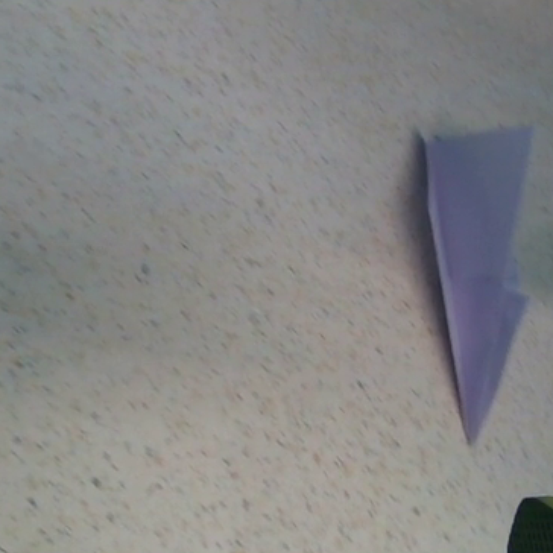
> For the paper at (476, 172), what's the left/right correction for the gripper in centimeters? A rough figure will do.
Right: 16 cm
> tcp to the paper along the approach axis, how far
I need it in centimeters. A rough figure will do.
About 30 cm
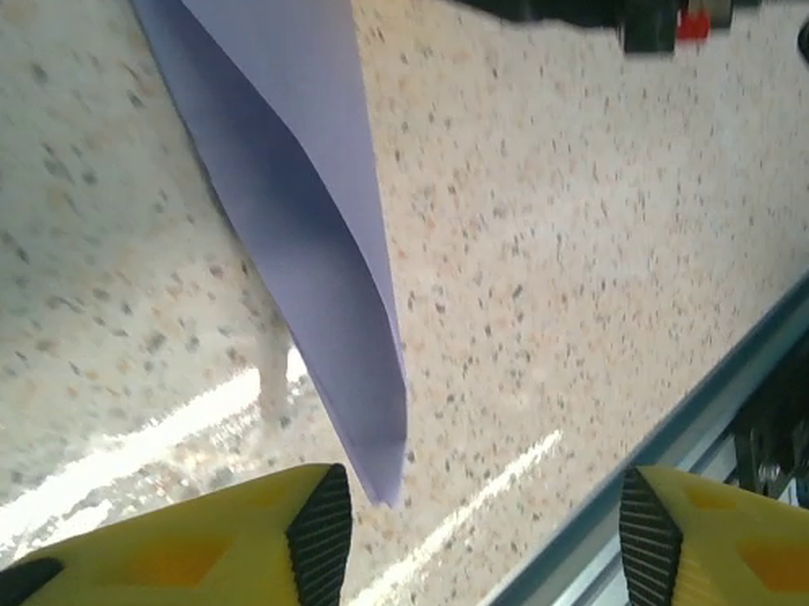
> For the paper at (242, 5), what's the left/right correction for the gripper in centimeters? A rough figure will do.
Left: 6 cm
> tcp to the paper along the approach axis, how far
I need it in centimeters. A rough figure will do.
About 9 cm
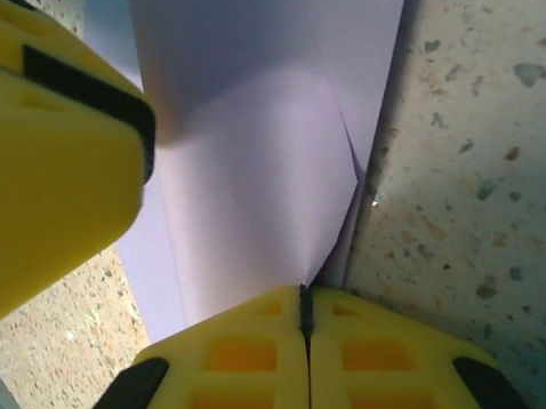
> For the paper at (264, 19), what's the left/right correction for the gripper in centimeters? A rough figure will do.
Left: 1 cm
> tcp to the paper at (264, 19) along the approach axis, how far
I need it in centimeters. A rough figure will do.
About 2 cm
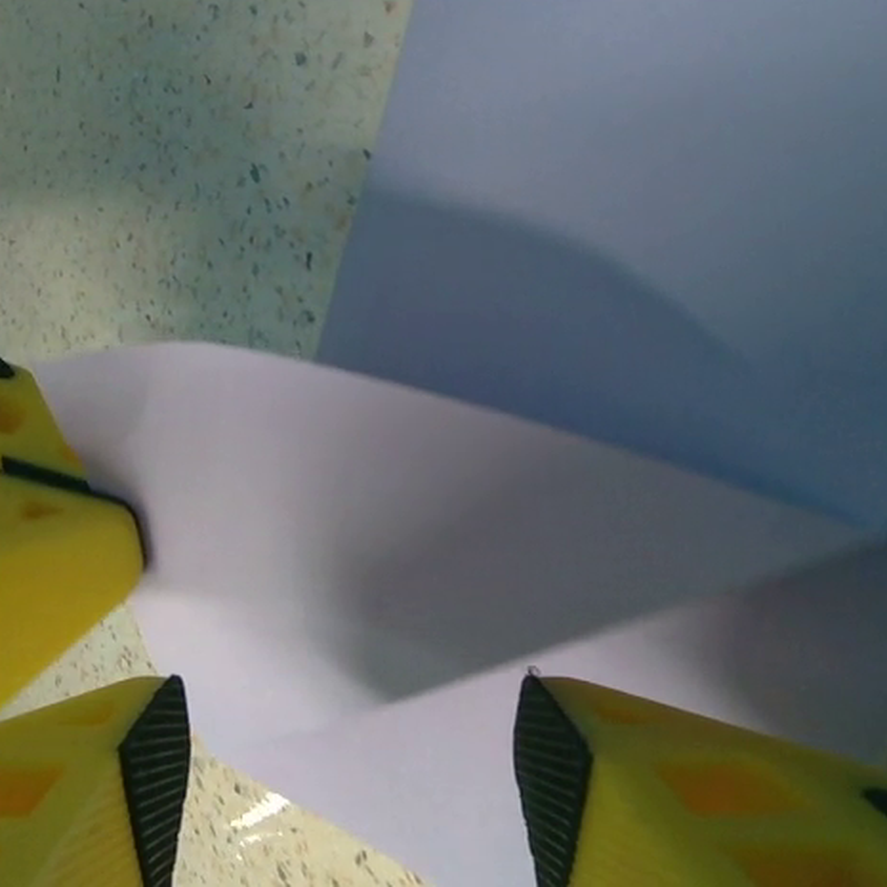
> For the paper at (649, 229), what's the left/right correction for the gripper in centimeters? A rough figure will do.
Right: 4 cm
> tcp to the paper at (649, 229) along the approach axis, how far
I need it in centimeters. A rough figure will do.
About 3 cm
